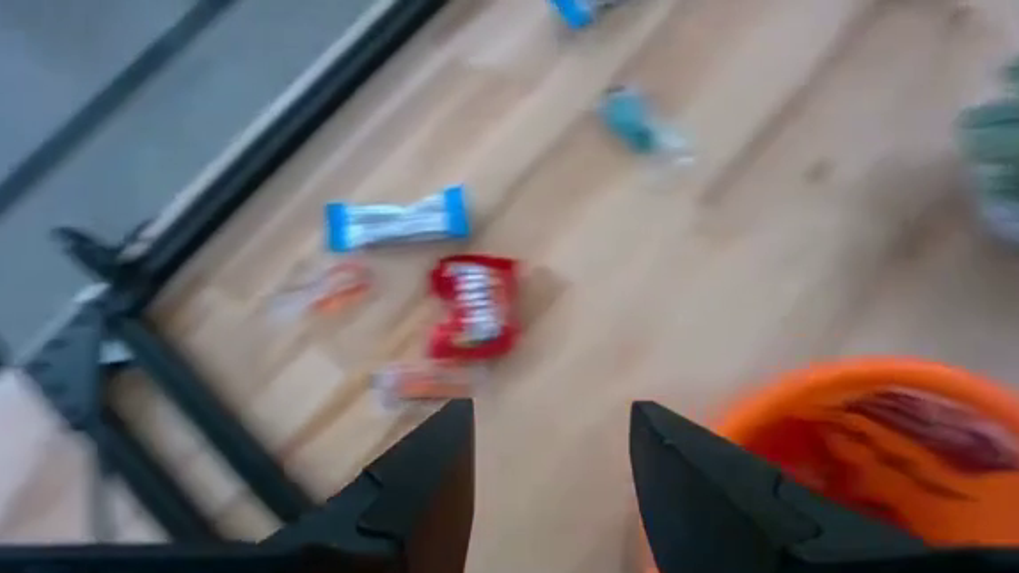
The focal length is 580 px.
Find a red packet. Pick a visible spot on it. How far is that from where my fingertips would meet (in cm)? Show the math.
Where the fingertips would meet: at (555, 425), depth ≈ 11.0 cm
Red packet: at (471, 277), depth ≈ 34.1 cm
Ahead = object depth - fingertip depth = 34.1 - 11.0 = 23.1 cm
Right of the fingertips ≈ -2.8 cm
Down from the fingertips ≈ -4.7 cm
Straight-line distance = sqrt(ahead^2 + right^2 + down^2) = sqrt(23.1^2 + (-2.8)^2 + (-4.7)^2) = 23.7 cm
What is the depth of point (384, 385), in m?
0.360
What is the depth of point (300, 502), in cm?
34.1
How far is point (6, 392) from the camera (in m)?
0.385
